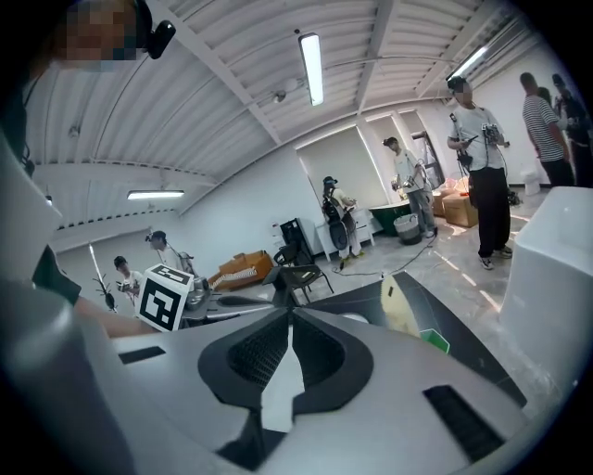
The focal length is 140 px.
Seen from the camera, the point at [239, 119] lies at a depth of 1.71 metres.
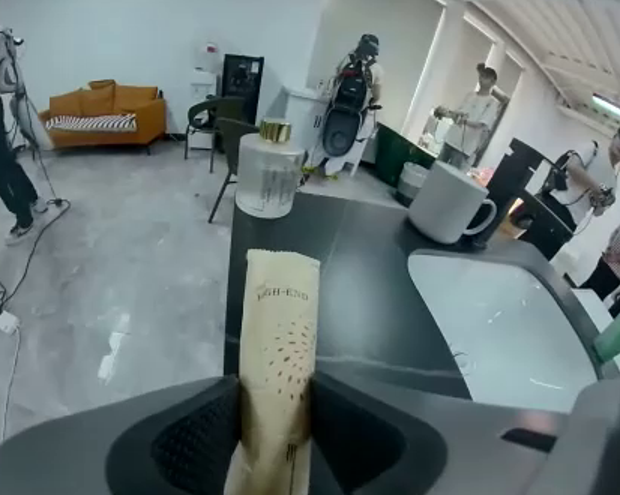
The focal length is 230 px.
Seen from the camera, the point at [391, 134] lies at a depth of 2.50 metres.
